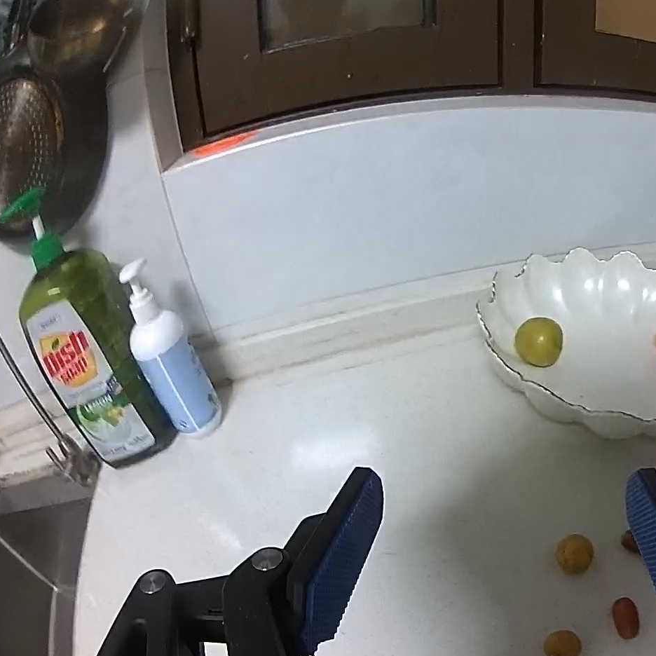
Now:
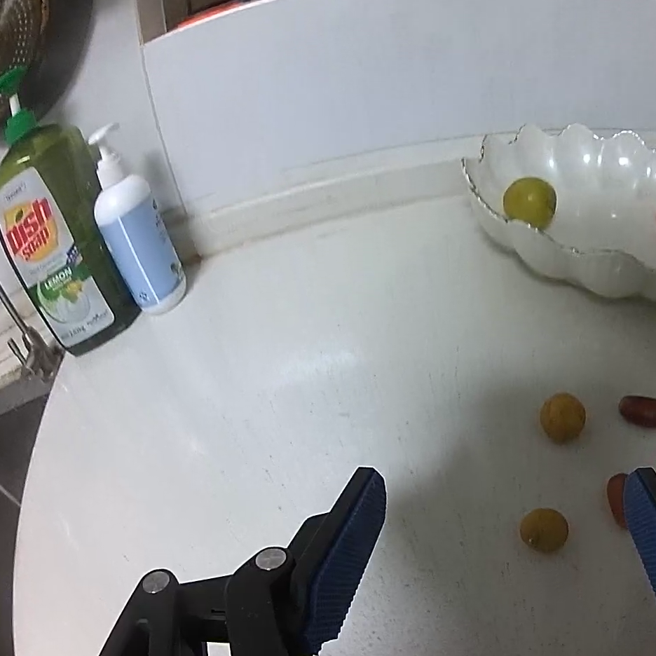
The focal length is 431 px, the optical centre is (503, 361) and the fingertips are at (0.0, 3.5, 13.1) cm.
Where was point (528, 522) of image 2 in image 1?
[549, 641]
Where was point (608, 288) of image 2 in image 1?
[612, 433]
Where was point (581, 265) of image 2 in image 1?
[587, 418]
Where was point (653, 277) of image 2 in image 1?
[651, 426]
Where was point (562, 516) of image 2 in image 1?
[576, 636]
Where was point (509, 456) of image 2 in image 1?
[531, 587]
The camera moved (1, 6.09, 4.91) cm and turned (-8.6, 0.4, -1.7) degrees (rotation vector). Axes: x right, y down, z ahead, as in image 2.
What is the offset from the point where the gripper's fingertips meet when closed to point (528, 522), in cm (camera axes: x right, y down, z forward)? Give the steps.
In image 1: (549, 641)
Lens distortion: too large to triangulate
Depth by eye ~ 19.7 cm
Right of the camera ~ 1.2 cm
Down from the camera ~ 7.7 cm
Offset = (right, down, depth) - fingertips = (1.2, 7.7, 19.7) - (0.0, 3.5, 13.1) = (1.2, 4.2, 6.6) cm
Is that point where the fingertips would close? no
